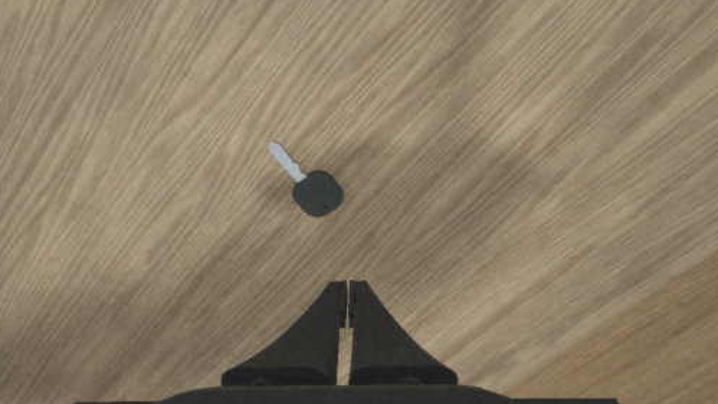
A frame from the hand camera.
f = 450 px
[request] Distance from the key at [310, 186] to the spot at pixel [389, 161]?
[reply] around 45 millimeters
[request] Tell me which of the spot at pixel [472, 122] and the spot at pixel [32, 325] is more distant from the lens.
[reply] the spot at pixel [32, 325]
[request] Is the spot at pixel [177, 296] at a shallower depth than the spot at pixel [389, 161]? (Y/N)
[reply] N
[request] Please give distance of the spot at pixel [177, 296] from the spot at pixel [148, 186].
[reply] around 81 millimeters
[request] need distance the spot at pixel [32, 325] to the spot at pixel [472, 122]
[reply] around 313 millimeters
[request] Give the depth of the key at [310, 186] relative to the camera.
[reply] around 244 millimeters
